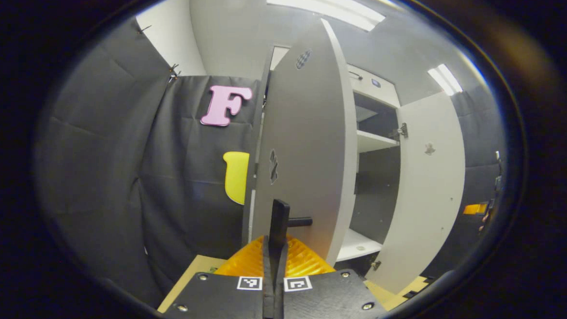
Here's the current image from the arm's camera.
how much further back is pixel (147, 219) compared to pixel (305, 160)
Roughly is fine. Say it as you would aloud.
Three hundred twenty-three millimetres.

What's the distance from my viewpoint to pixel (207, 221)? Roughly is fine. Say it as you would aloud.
Five hundred forty-seven millimetres.

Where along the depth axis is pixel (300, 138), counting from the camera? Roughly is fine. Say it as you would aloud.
One hundred seventy millimetres.

